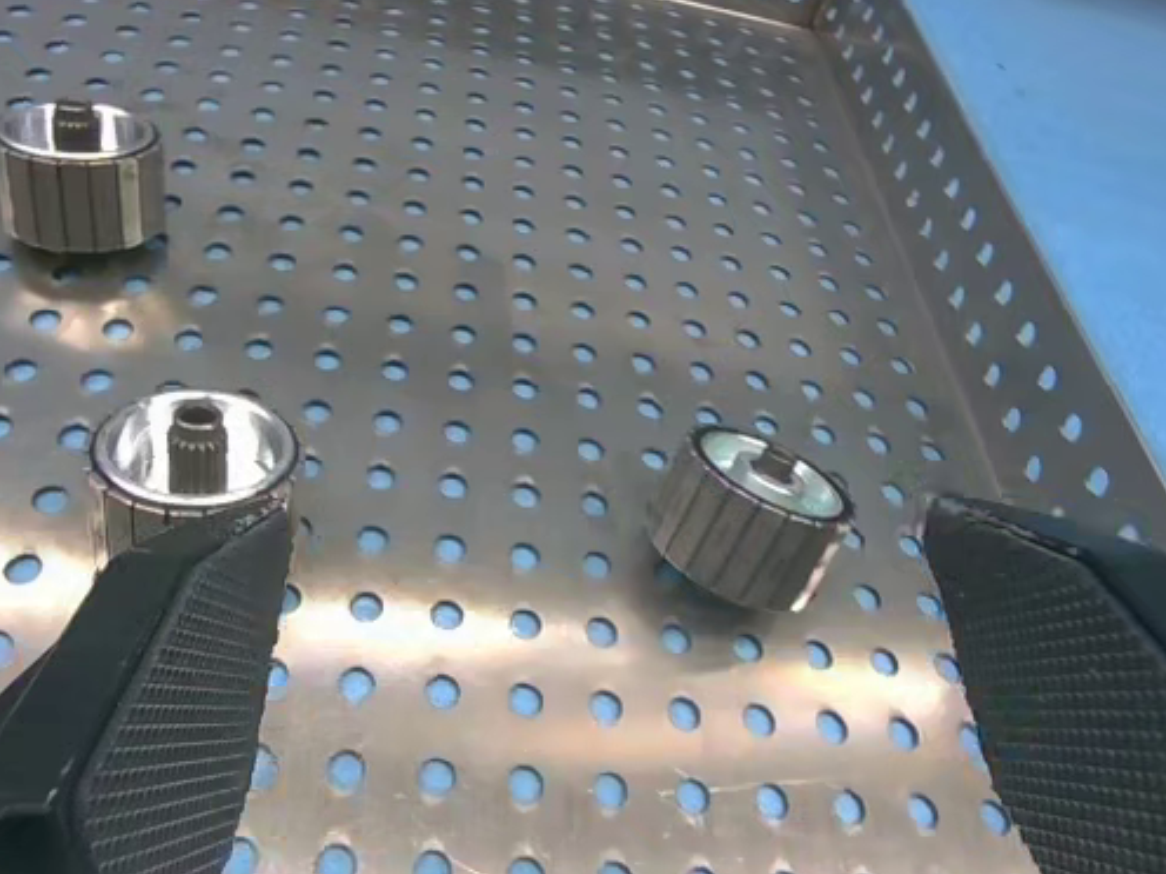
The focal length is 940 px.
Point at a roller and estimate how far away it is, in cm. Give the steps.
Location: (753, 513)
Opposite edges: (663, 475), (825, 564)
Span in pixels = sqrt((825 - 663)^2 + (564 - 475)^2) = 185 px
Physical span: about 3.5 cm
Depth = focal length * physical span / span in pixels = 940 * 3.5 / 185 = 17.8 cm
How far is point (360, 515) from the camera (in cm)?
18.8
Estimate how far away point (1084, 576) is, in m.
0.076
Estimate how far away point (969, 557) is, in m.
0.094
